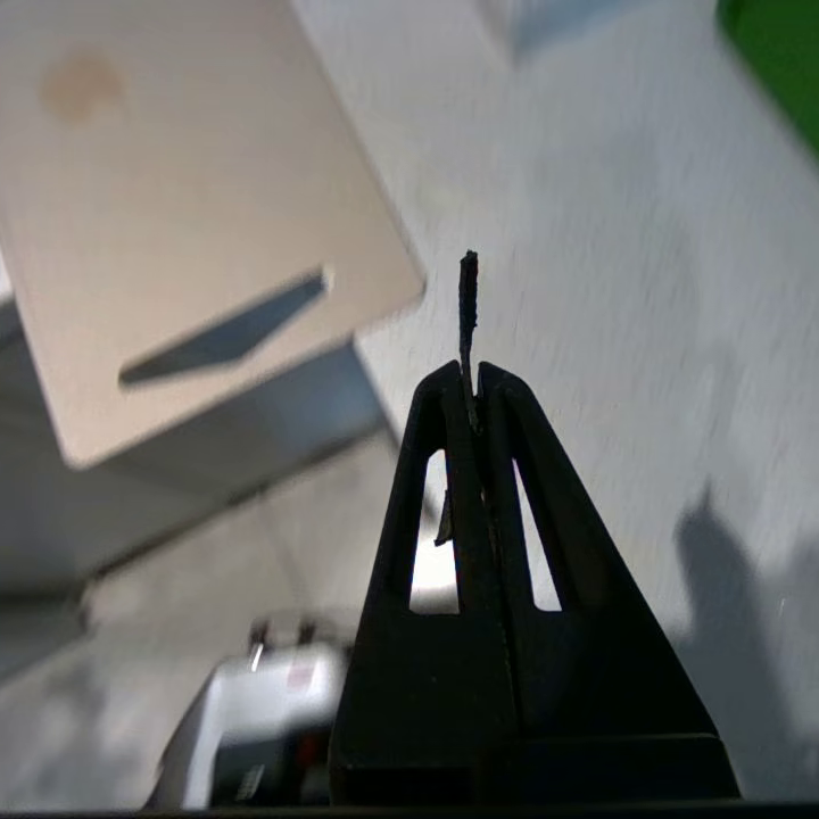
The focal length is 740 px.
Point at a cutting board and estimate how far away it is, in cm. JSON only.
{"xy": [206, 254], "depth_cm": 46.9}
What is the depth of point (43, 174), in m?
0.502
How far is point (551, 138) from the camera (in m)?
0.455
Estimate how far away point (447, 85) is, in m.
0.478
